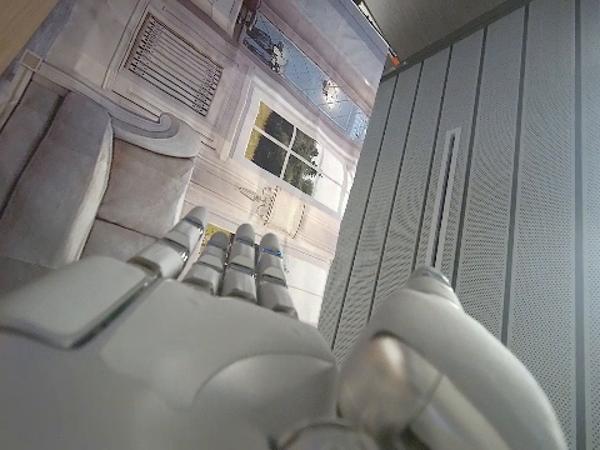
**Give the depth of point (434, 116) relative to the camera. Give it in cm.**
153.1 cm.

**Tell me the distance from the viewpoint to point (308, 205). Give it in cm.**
85.5 cm.

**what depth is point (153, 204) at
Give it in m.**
0.597 m.

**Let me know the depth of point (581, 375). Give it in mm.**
797 mm.

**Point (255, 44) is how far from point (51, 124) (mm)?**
509 mm.

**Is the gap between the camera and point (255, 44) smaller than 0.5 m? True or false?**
False.

